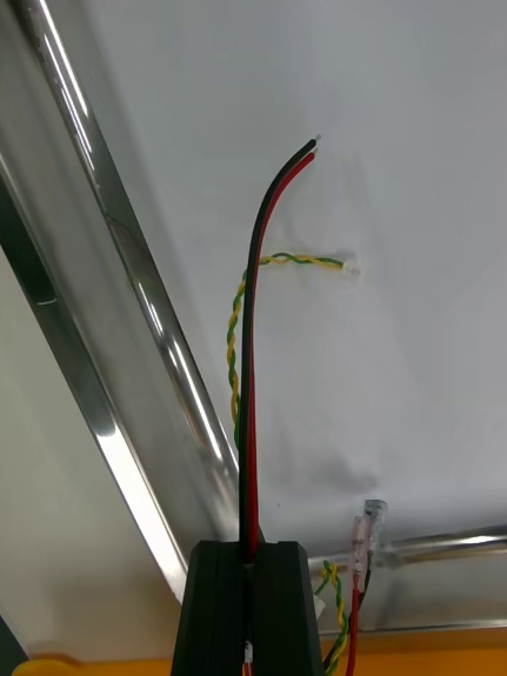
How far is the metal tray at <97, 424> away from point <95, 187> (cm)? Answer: 7.1 centimeters.
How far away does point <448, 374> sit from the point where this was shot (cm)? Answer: 14.6 centimeters.
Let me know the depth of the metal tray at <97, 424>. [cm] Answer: 13.8 centimeters.
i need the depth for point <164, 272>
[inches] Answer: 5.8 inches.
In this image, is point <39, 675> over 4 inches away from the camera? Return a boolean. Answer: True
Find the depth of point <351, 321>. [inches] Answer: 5.7 inches.
